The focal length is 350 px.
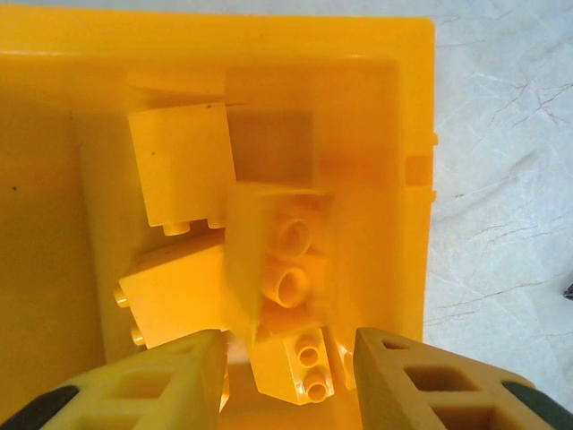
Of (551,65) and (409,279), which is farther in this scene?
(551,65)

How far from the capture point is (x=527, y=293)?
190 millimetres

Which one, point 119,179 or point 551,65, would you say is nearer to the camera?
point 119,179

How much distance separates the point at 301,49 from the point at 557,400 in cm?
24.9

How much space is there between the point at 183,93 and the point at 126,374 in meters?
0.083

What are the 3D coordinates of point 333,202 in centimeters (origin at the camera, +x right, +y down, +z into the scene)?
(1.8, -0.5, 12.6)

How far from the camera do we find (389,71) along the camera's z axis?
8.7cm

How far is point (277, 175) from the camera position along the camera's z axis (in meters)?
0.154

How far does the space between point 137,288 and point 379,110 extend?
0.319 ft

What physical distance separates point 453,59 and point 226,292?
145 mm

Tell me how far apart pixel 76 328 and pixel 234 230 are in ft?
0.253

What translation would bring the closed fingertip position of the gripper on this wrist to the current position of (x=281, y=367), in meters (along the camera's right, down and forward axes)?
(-0.002, 0.025, 0.047)

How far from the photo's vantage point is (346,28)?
8.2 cm

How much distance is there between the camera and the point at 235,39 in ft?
0.256

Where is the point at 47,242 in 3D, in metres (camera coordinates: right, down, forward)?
(-0.081, 0.009, 0.120)

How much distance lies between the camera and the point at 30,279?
0.111 metres

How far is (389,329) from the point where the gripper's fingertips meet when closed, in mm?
29

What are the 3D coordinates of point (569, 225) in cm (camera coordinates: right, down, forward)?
(15.4, 0.5, 18.6)

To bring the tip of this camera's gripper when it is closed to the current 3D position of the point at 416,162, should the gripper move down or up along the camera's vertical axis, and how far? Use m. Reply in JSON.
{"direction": "up", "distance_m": 0.049}

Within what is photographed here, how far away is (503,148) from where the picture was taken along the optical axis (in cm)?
17.3

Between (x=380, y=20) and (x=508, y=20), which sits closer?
(x=380, y=20)

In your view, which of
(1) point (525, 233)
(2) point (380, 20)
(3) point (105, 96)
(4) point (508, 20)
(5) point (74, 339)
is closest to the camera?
(2) point (380, 20)

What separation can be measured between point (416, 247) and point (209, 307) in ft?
0.250

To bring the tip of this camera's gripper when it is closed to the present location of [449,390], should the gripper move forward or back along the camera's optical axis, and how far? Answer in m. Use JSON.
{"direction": "back", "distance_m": 0.022}

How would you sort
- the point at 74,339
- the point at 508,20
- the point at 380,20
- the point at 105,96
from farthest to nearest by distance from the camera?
the point at 508,20 → the point at 74,339 → the point at 105,96 → the point at 380,20

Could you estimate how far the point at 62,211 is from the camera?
0.133 metres

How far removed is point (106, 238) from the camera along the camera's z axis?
5.80 inches
